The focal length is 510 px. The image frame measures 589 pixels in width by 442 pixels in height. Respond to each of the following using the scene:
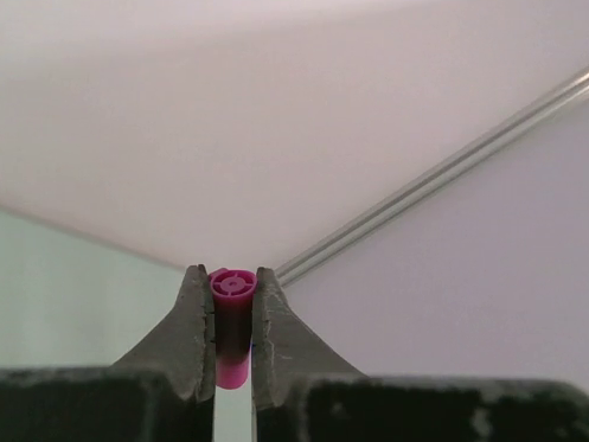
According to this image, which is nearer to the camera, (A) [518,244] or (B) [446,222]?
(A) [518,244]

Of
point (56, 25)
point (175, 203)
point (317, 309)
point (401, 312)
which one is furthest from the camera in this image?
point (317, 309)

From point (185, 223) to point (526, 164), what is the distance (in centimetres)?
52.8

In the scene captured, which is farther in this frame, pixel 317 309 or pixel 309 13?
pixel 317 309

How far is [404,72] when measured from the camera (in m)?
0.669

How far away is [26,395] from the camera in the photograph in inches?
1.27

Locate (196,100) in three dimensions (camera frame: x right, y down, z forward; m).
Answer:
(-0.119, -0.144, 0.600)

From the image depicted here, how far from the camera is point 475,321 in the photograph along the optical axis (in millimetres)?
774

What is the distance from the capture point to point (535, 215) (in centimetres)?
77.5

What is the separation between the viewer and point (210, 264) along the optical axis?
2.922 ft

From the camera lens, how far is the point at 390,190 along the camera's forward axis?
879mm

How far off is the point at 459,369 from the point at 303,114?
0.431m

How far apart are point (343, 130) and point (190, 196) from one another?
9.32 inches

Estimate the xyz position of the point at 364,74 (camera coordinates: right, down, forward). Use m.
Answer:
(0.086, -0.185, 0.651)

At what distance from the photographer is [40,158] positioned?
59.0cm

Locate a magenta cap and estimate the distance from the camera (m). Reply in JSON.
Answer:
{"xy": [234, 287], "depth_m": 0.125}

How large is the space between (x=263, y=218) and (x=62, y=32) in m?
0.431

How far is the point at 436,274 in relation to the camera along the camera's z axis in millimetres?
831
